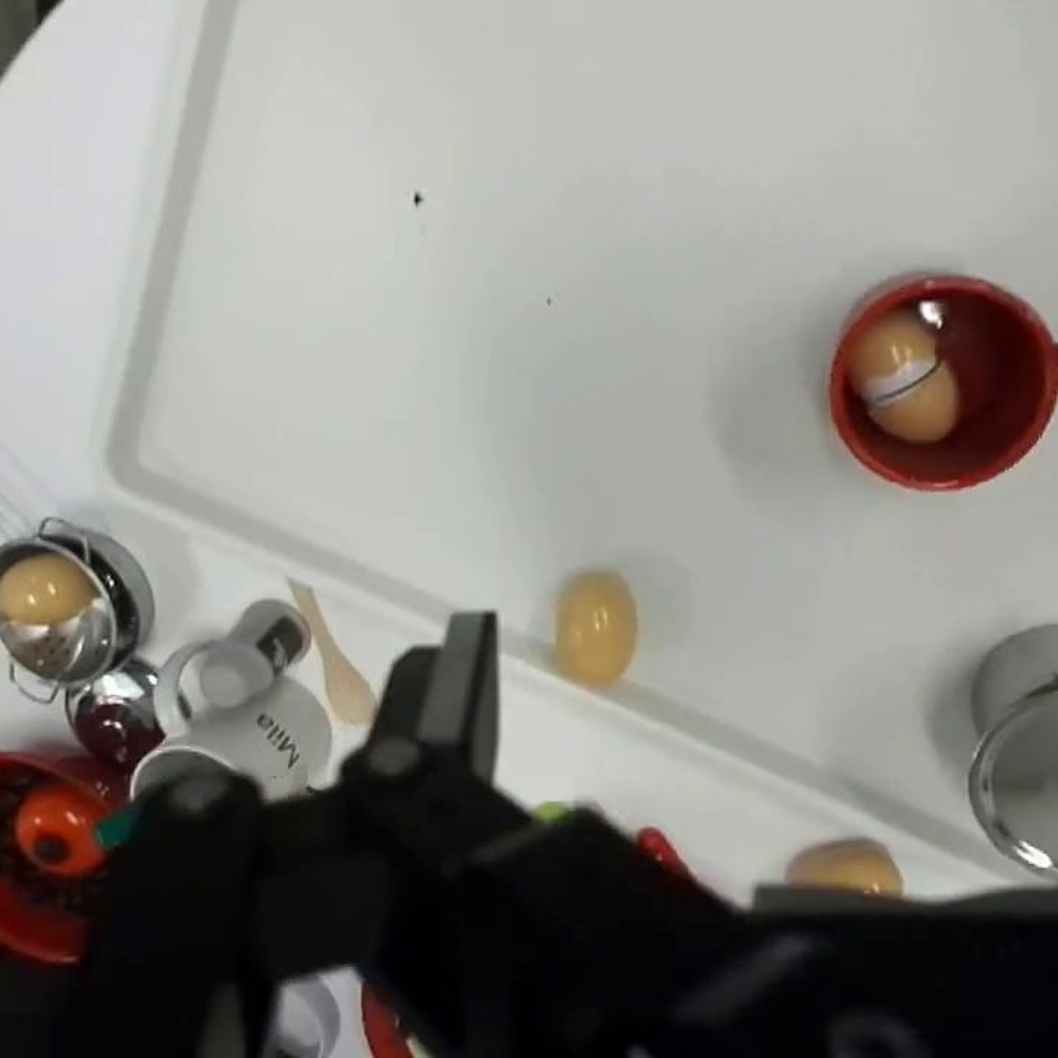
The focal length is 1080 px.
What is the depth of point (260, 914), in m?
0.100
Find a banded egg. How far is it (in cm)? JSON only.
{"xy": [907, 381], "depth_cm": 48.6}
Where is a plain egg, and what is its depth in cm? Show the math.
Location: (595, 629)
Endpoints: (591, 688), (598, 569)
Apparent size = √((598 − 591)² + (688 − 569)²) = 119 px
Physical size ≈ 6.4 cm
Distance = focal length × physical size / apparent size = 1080 × 6.4 / 119 = 58.1 cm
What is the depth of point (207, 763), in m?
0.625
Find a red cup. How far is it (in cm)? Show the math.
Location: (1002, 390)
Endpoints: (851, 317), (1032, 447)
Apparent size = √((1032 − 851)² + (447 − 317)²) = 223 px
Physical size ≈ 9.6 cm
Distance = focal length × physical size / apparent size = 1080 × 9.6 / 223 = 46.5 cm
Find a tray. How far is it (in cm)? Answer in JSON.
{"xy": [332, 338], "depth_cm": 59.2}
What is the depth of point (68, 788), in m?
0.722
